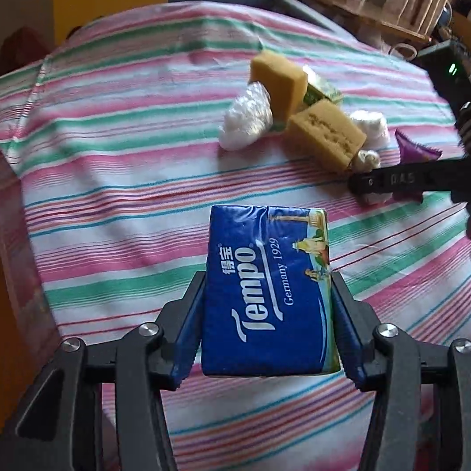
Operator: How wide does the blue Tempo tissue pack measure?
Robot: around 1.9 in
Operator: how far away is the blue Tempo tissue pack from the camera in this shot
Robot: around 3.8 in
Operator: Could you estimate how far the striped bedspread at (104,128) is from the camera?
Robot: around 9.1 in
